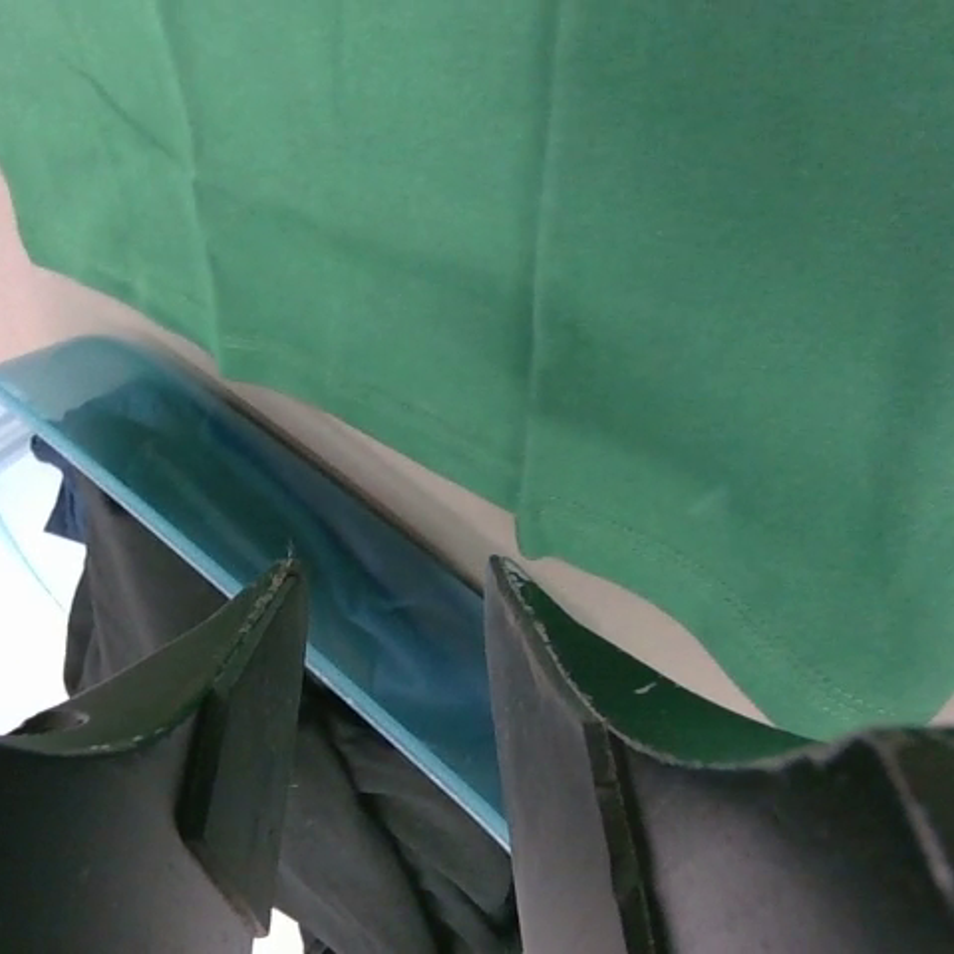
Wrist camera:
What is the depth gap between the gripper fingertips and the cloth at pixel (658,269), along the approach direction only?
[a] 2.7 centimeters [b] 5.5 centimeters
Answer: [b] 5.5 centimeters
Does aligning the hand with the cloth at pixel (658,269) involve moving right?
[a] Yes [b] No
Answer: [a] Yes
